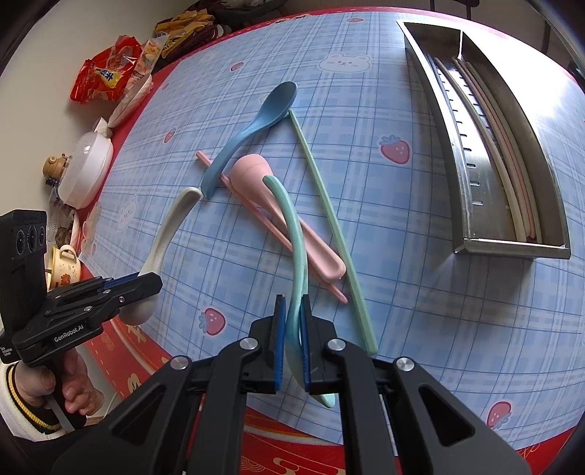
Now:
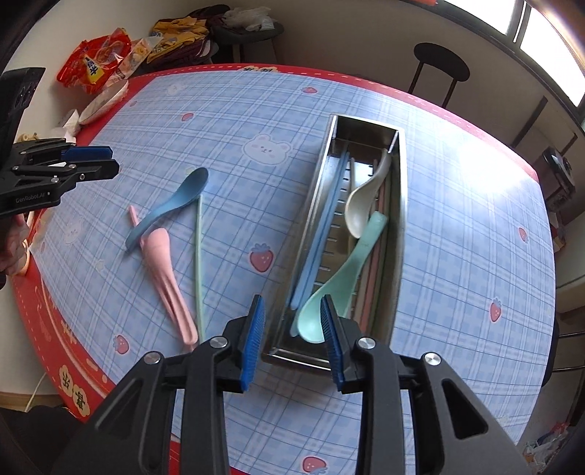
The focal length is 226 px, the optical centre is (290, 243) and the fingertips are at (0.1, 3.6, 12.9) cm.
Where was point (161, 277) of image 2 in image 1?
[264, 201]
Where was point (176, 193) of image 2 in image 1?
[257, 116]
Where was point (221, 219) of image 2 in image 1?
[328, 124]
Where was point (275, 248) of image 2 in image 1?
[406, 137]
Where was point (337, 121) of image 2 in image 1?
[404, 28]
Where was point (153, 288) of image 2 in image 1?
[254, 224]
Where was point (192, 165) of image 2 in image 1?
[265, 93]
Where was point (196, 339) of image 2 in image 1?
[344, 267]
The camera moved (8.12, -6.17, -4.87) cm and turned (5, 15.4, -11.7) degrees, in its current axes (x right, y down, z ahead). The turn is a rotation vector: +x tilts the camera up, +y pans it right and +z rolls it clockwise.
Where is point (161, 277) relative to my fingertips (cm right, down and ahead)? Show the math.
In image 1: (264, 201)
Lens distortion: too large to triangulate
Depth by eye ≈ 21.3 cm
Right of the camera ≈ -14.0 cm
Down from the camera ≈ 3.7 cm
Offset = (right, down, depth) − fingertips = (-14.0, 3.7, 21.3) − (0.1, 3.6, 12.9) = (-14.1, 0.1, 8.4) cm
Between the fingers? no
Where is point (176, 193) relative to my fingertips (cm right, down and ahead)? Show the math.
In image 1: (257, 116)
Lens distortion: too large to triangulate
Depth by eye ≈ 24.9 cm
Right of the camera ≈ -14.2 cm
Down from the camera ≈ -6.2 cm
Offset = (right, down, depth) − fingertips = (-14.2, -6.2, 24.9) − (0.1, 3.6, 12.9) = (-14.3, -9.8, 12.0) cm
Between the fingers? no
